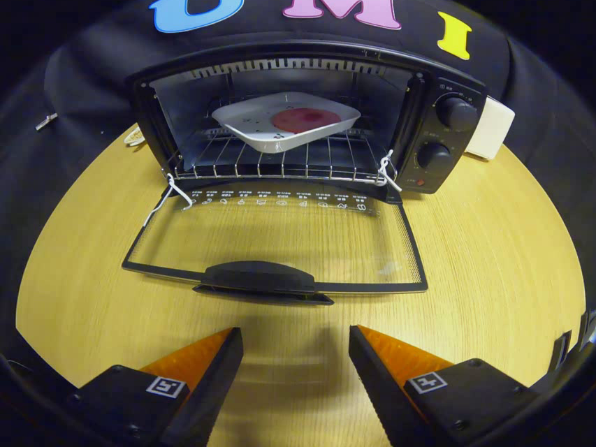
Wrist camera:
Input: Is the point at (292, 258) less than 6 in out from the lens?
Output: No
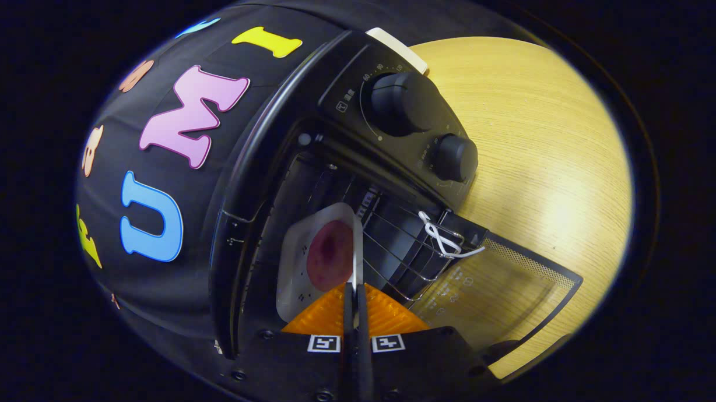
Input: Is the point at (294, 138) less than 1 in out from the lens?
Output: No
